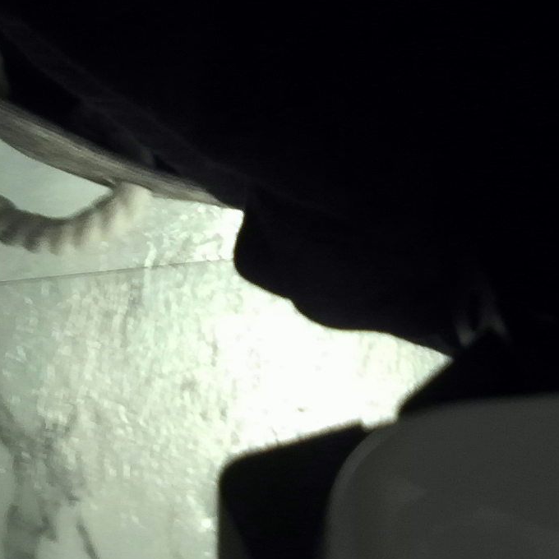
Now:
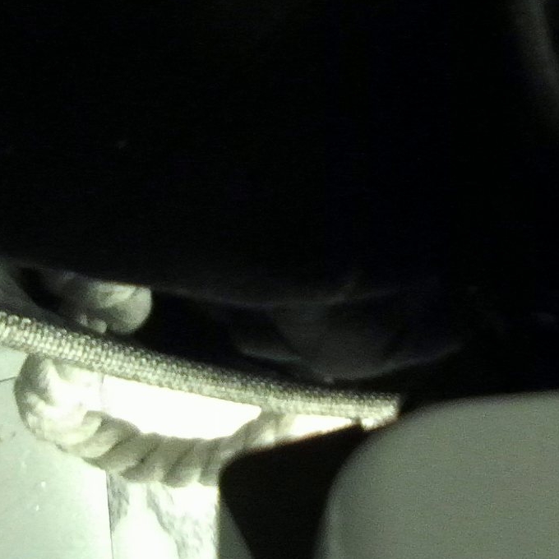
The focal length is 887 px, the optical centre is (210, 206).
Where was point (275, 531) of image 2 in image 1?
on the gripper
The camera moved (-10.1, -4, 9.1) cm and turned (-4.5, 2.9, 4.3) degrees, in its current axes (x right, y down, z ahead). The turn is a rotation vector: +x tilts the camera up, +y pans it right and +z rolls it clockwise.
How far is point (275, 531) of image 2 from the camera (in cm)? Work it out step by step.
In image 1: it moves with the camera, so can't triangulate
Estimated depth: about 9.1 cm
